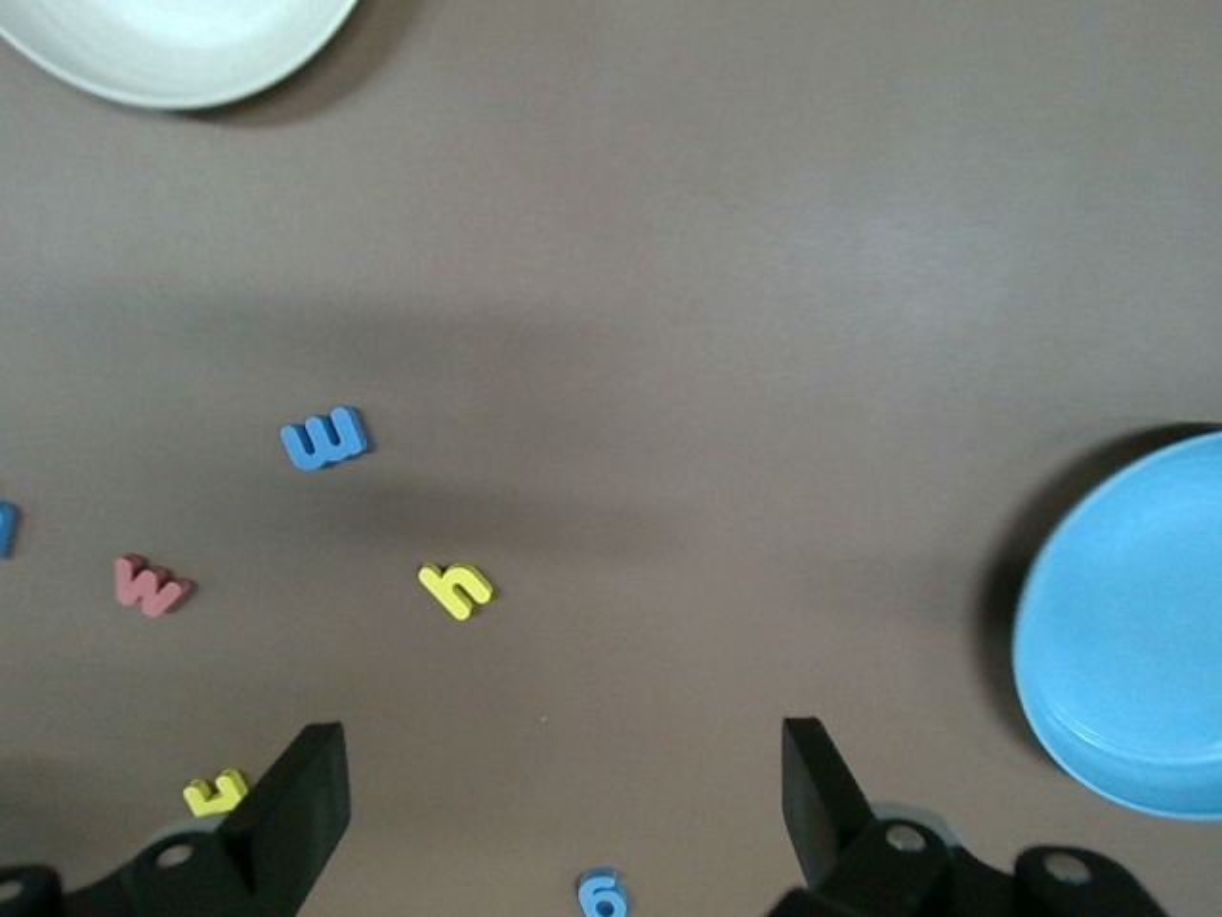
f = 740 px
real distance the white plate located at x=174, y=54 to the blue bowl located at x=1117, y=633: 521mm.
